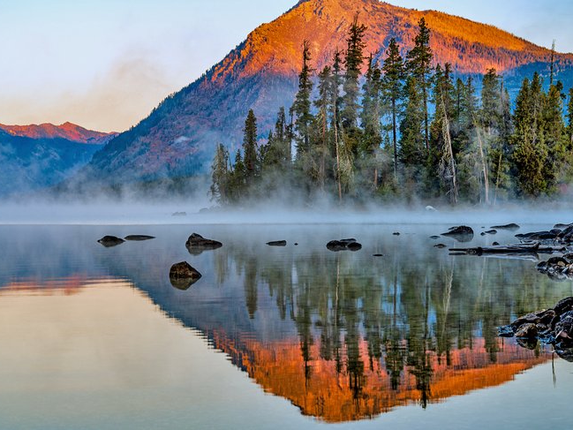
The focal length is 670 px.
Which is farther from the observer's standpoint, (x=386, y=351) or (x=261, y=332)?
(x=261, y=332)

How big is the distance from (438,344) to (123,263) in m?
19.2

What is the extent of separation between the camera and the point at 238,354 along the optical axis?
35.1 feet

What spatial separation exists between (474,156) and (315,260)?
51.2 metres

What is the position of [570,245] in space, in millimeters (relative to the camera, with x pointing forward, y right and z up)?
(34487, 14711, -1600)

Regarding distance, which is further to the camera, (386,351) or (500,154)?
(500,154)

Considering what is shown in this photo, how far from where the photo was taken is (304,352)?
10.7 m

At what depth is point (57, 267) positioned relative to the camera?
86.8ft

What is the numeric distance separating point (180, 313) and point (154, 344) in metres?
3.24

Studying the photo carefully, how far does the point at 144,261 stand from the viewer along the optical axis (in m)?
28.8

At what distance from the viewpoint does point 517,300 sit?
52.7 feet

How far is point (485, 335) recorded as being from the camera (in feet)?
39.1

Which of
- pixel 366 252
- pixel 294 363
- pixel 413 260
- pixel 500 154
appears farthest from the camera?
pixel 500 154

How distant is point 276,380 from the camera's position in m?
9.10

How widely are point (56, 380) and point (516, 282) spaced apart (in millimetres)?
14288

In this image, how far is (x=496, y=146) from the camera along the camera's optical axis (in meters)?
77.5

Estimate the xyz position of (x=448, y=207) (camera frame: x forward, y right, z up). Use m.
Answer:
(78.68, 19.03, 0.93)

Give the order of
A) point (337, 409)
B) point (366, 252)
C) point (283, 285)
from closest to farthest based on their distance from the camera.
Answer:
point (337, 409)
point (283, 285)
point (366, 252)

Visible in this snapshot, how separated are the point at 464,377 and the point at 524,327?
327cm

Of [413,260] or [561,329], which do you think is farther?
[413,260]

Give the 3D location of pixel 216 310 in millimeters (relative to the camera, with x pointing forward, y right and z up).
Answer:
(15211, -1580, -2161)

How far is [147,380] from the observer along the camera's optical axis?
360 inches

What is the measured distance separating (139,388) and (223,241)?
3602 centimetres
